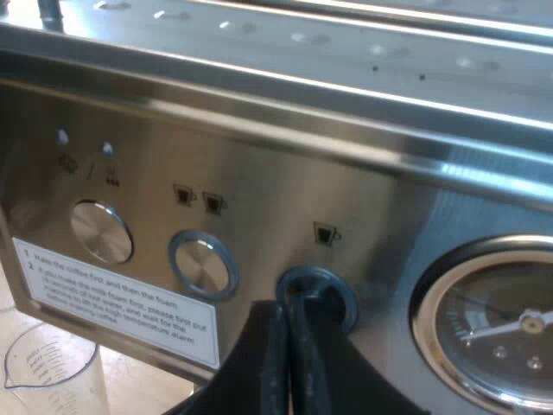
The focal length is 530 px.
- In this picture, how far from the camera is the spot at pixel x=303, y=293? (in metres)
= 0.120
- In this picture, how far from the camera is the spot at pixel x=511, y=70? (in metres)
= 0.102
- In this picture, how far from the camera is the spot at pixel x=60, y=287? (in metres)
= 0.158
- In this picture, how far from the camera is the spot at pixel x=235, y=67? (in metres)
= 0.103
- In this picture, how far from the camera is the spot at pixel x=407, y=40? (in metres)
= 0.113
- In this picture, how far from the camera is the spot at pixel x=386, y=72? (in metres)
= 0.101
